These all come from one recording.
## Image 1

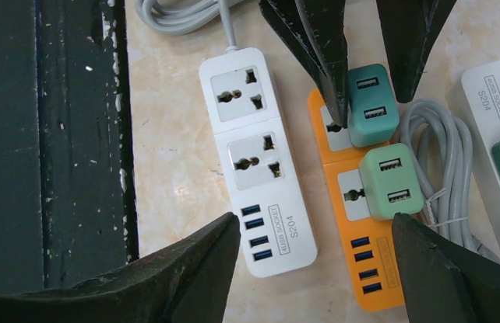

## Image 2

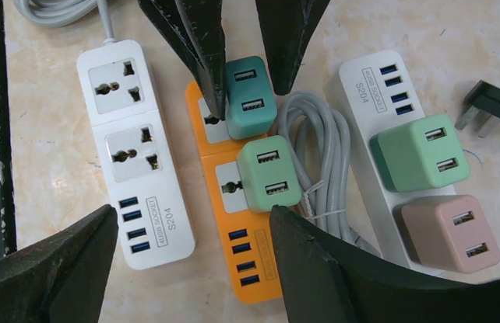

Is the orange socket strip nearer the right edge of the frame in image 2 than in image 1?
no
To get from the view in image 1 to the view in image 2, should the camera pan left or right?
right
